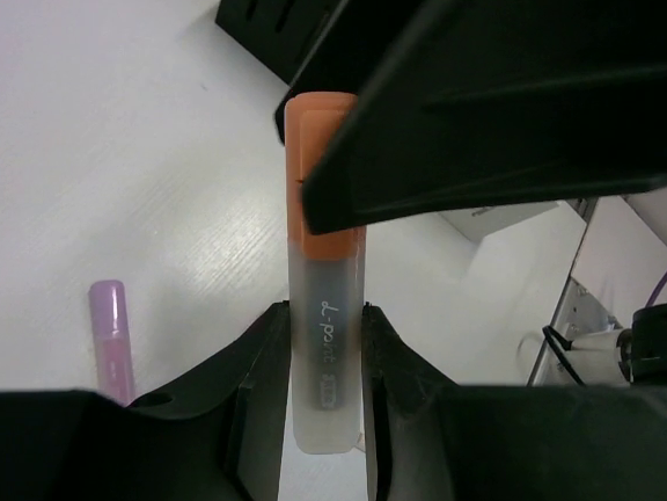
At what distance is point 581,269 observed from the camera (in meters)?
0.612

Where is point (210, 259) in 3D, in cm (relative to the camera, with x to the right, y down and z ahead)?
(-10.9, 0.8, 40.6)

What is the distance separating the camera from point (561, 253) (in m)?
0.610

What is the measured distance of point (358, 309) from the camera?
13.7 cm

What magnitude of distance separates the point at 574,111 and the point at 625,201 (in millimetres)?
741

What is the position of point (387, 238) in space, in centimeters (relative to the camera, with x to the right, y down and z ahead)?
(5.9, -1.3, 49.4)

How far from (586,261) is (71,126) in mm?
631

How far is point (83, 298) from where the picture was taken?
1.166 ft

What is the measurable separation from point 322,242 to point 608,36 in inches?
3.20

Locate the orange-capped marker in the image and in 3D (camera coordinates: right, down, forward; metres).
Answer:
(325, 284), at (-0.002, 0.010, 0.132)

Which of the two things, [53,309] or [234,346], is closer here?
[234,346]

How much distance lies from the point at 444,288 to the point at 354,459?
0.679 ft

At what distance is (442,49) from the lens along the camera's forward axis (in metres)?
0.088

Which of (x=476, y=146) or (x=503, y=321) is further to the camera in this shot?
(x=503, y=321)

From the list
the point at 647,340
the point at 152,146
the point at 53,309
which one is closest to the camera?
the point at 53,309

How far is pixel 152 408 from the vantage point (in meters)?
0.069

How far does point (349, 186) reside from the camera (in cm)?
9.9

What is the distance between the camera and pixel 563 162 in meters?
0.100
